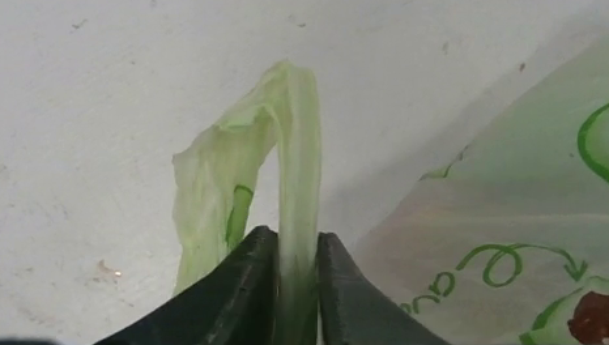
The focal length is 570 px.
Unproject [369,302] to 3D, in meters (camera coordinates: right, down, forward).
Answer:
(0.011, 0.022, 0.094)

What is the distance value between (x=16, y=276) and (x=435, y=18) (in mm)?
290

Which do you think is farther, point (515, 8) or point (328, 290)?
point (515, 8)

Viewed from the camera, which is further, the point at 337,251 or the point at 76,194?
the point at 76,194

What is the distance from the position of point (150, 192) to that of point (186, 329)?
262mm

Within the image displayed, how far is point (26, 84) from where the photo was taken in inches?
13.67

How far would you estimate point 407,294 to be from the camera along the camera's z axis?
30.4cm

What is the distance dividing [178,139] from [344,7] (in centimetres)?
12.7

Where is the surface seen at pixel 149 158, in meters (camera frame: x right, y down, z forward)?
(-0.091, -0.008, 0.336)

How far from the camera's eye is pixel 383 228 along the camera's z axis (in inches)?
12.64

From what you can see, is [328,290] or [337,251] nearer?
[328,290]

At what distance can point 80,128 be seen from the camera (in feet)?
1.119

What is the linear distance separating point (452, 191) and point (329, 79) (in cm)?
9.7

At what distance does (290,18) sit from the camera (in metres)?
0.342

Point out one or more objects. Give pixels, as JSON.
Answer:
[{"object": "thin handle strip", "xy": [293, 145]}]

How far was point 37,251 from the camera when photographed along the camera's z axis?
33.3 centimetres

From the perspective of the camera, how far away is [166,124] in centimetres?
33.8

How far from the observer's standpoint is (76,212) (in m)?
0.334
